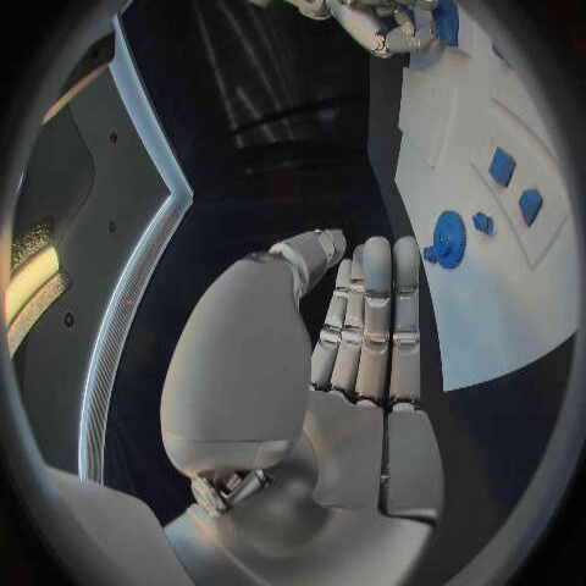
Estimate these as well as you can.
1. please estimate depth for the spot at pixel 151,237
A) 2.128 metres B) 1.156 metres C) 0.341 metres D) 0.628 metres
B) 1.156 metres
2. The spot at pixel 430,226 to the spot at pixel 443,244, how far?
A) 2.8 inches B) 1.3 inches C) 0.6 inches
A) 2.8 inches
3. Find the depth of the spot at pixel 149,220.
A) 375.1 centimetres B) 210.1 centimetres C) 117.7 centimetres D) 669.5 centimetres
C) 117.7 centimetres
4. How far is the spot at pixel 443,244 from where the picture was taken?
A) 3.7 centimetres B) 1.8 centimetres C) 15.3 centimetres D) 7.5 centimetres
C) 15.3 centimetres
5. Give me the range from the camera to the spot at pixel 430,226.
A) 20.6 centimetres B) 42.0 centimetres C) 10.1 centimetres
A) 20.6 centimetres
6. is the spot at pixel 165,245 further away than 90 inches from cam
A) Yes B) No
B) No
